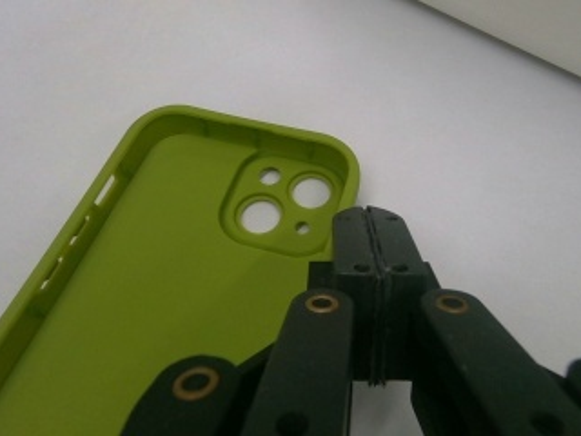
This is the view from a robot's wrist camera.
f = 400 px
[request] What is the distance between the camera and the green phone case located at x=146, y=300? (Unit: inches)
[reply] Around 4.5 inches.
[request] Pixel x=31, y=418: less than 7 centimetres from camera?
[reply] Nope.
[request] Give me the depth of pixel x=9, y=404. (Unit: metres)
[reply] Around 0.104 metres.
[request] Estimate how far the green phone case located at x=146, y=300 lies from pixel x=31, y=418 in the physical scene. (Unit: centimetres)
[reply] Around 3.7 centimetres.
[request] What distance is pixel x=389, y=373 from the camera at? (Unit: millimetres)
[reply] Around 72 millimetres.
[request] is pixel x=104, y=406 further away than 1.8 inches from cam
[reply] Yep.
